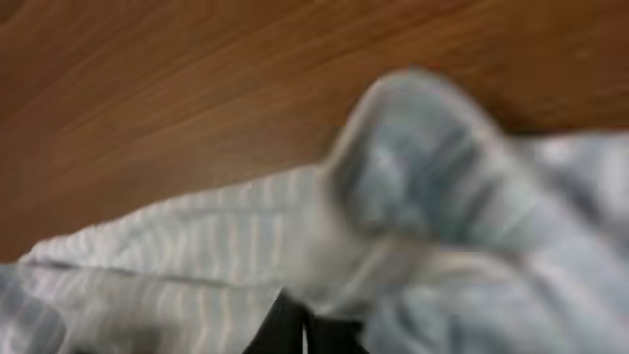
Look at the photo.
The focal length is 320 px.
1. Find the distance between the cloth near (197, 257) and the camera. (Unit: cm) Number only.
13.0
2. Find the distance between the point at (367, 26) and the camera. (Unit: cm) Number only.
10.9
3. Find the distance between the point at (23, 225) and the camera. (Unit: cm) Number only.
22.5
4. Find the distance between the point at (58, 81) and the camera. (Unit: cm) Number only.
22.4
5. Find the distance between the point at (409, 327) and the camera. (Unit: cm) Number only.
9.3
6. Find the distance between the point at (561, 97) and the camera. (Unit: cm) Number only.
8.0
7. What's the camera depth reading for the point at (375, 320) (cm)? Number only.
9.7
